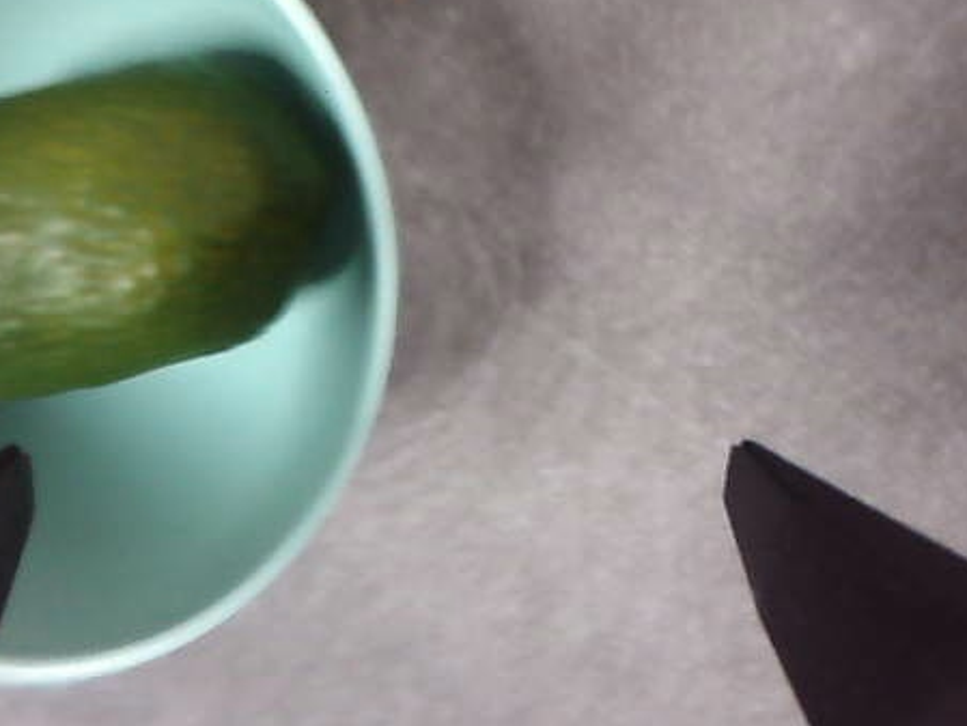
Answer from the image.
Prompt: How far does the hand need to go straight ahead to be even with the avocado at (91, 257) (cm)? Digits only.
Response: 2.6

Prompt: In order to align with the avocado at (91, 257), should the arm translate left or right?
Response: left

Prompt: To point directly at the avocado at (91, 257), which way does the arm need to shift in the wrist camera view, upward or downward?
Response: up

